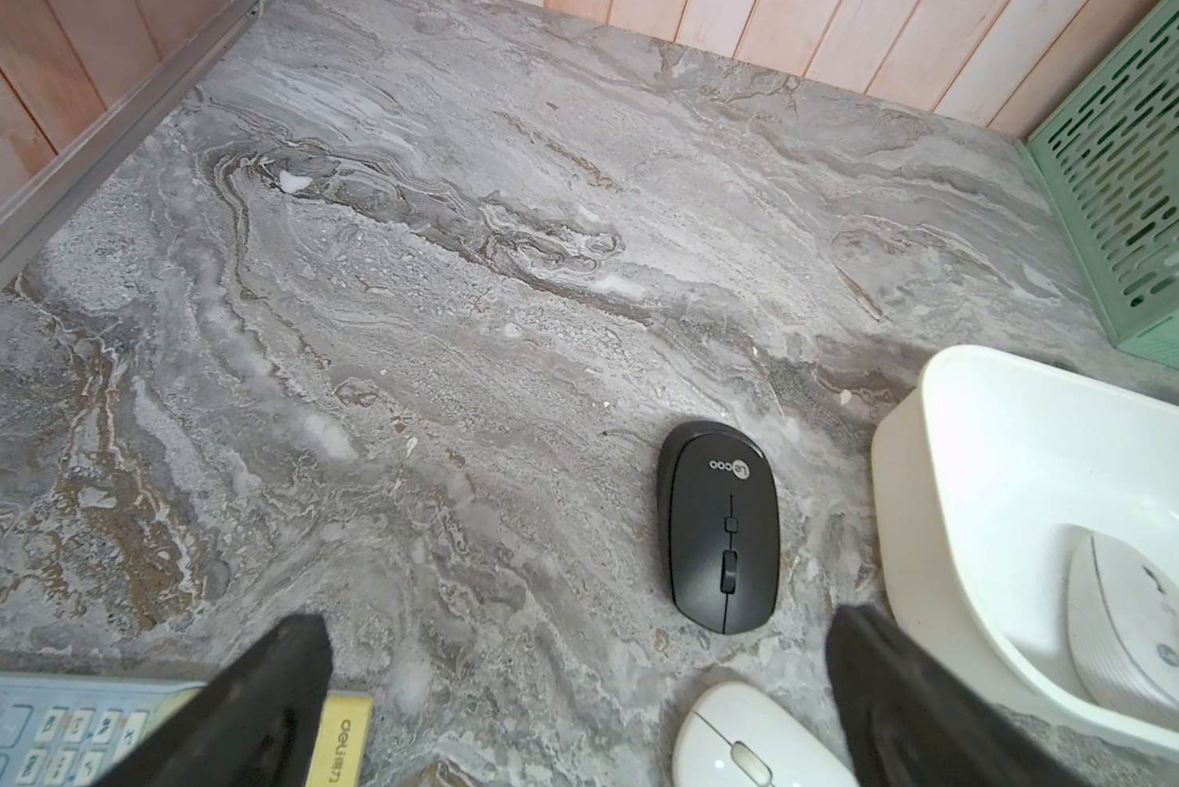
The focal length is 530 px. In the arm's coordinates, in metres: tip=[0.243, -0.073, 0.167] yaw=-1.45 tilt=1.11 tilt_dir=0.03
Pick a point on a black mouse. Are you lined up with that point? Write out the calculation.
Black mouse: at (715, 487)
Going straight down, the gripper lands at: (509, 693)
Gap right in the picture ≈ 0.091 m
Gap up in the picture ≈ 0.077 m
Picture right, in the arm's axes = (cos(yaw), sin(yaw)) = (cos(-1.45), sin(-1.45)) = (0.121, -0.993)
Picture up, in the arm's axes = (-sin(yaw), cos(yaw)) = (0.993, 0.121)
Move = gap right · picture right + gap up · picture up = 0.091 · (0.121, -0.993) + 0.077 · (0.993, 0.121) = (0.087, -0.081) m
Goal = tip + move = (0.243, -0.073) + (0.087, -0.081) = (0.330, -0.154) m
Length of the move = √(0.087² + (-0.081)²) = 0.119 m
Lined up (within 0.02 m)? 0.119 ≥ 0.02, so no
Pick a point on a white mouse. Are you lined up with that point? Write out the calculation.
White mouse: at (742, 745)
Going straight down, the gripper lands at: (509, 693)
Gap right in the picture ≈ 0.094 m
Gap up in the picture ≈ -0.016 m
Picture right, in the arm's axes = (cos(yaw), sin(yaw)) = (cos(-1.45), sin(-1.45)) = (0.121, -0.993)
Picture up, in the arm's axes = (-sin(yaw), cos(yaw)) = (0.993, 0.121)
Move = gap right · picture right + gap up · picture up = 0.094 · (0.121, -0.993) + (-0.016) · (0.993, 0.121) = (-0.005, -0.095) m
Goal = tip + move = (0.243, -0.073) + (-0.005, -0.095) = (0.238, -0.168) m
Length of the move = √((-0.005)² + (-0.095)²) = 0.095 m
Lined up (within 0.02 m)? 0.095 ≥ 0.02, so no
